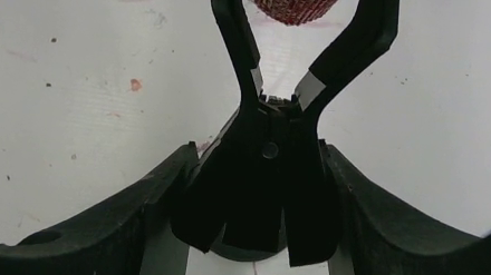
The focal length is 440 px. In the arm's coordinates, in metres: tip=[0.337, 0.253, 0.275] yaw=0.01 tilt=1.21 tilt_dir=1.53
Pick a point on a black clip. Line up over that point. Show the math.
Black clip: pixel (263, 174)
Where the gripper would land: (257, 155)
Offset right in the image ≈ 0.000 m
Offset up in the image ≈ -0.011 m
Image right, in the arm's axes = (cos(yaw), sin(yaw)) = (cos(0.01), sin(0.01)) = (1.000, 0.010)
Image up, in the arm's axes = (-sin(yaw), cos(yaw)) = (-0.010, 1.000)
Move = offset right × image right + offset up × image up = 0.000 × (1.000, 0.010) + (-0.011) × (-0.010, 1.000) = (0.000, -0.011) m
New position = tip + move = (0.337, 0.253) + (0.000, -0.011) = (0.337, 0.242) m
Length of the move = √(0.000² + (-0.011)²) = 0.011 m
Lined up before the move (within 0.02 m)? 0.011 < 0.02, so yes
